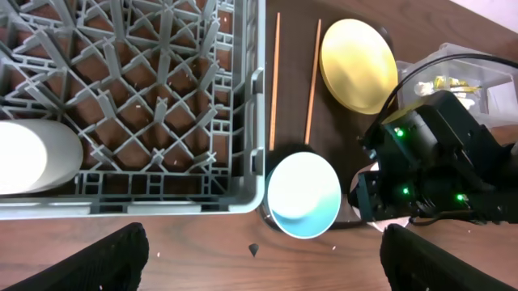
Q1. Where is the white cup seen at (40, 145) left-right relative to the gripper fingers, and how far?
(A) 0.18 m left
(B) 0.18 m right
A1. A

Q2. Tell me how far into the scene the white cup seen at (40, 145) sits, measured from the camera.
(A) 0.21 m
(B) 1.16 m
(C) 0.37 m
(D) 0.66 m
A2. A

